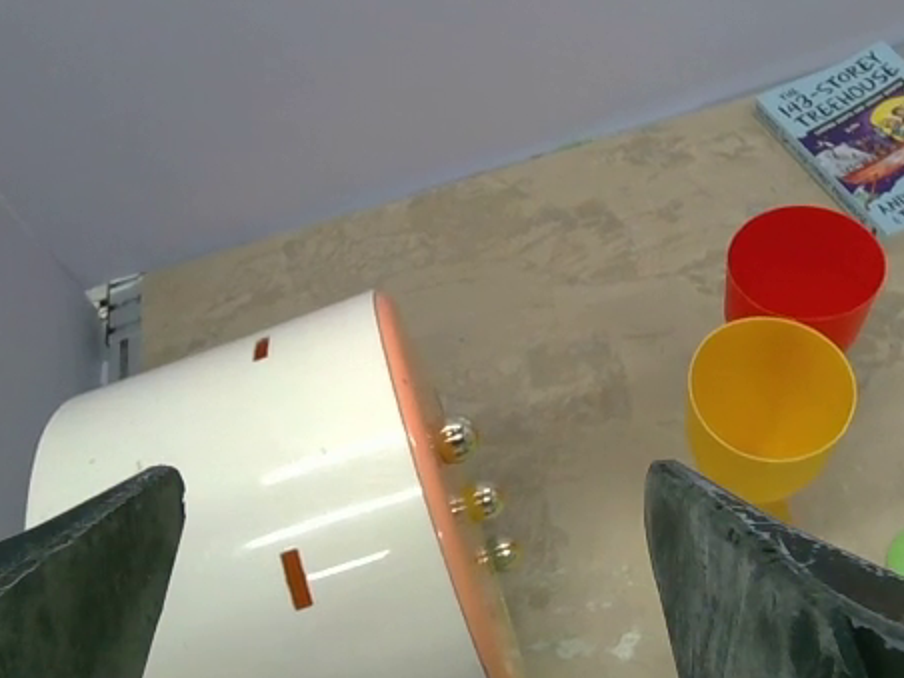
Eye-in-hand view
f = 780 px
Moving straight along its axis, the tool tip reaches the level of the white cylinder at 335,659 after 3.0 centimetres.
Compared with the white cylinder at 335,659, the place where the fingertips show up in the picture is higher.
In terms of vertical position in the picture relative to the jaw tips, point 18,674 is further down.
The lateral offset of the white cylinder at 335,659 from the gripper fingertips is 3.6 centimetres to the left.
